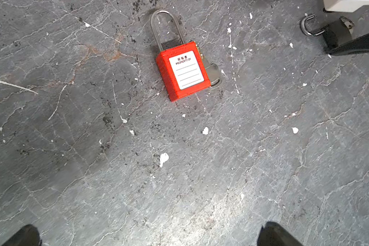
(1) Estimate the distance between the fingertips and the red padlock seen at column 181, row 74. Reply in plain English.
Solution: Straight-line range from the fingertips to the red padlock seen at column 181, row 74: 157 mm.
